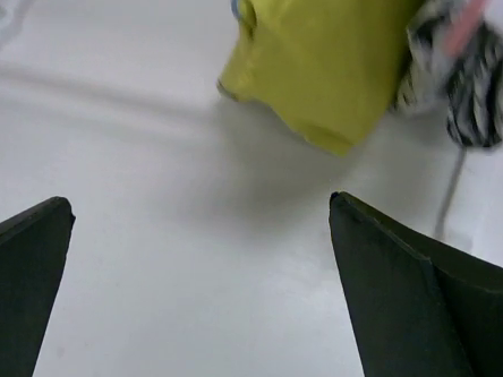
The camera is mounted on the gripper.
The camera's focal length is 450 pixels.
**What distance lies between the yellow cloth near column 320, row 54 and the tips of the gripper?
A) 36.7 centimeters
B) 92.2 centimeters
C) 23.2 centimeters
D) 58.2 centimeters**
C

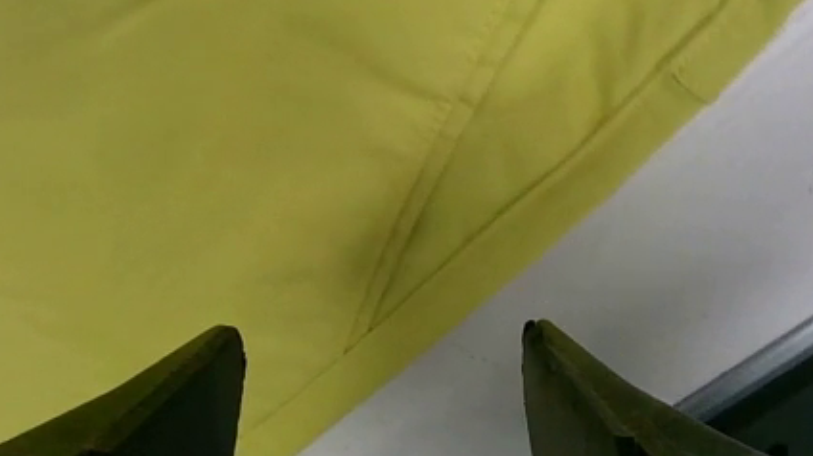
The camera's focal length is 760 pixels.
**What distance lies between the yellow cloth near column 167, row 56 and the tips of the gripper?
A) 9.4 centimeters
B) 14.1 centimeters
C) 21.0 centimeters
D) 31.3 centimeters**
A

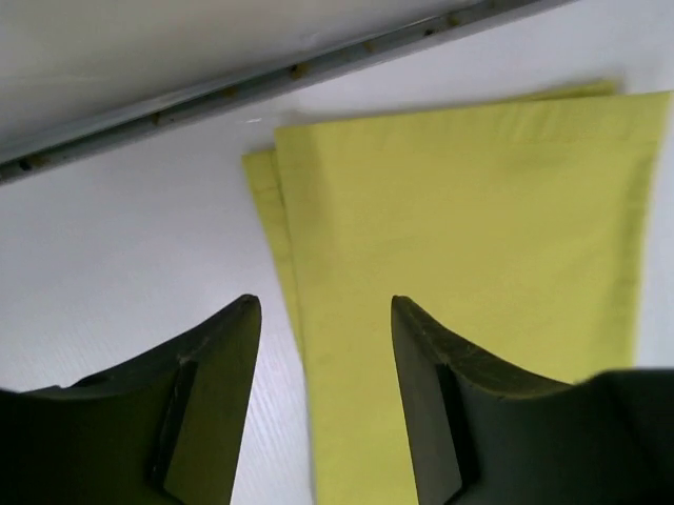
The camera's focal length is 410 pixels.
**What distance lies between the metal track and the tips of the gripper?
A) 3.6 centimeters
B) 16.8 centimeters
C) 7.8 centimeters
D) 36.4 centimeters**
B

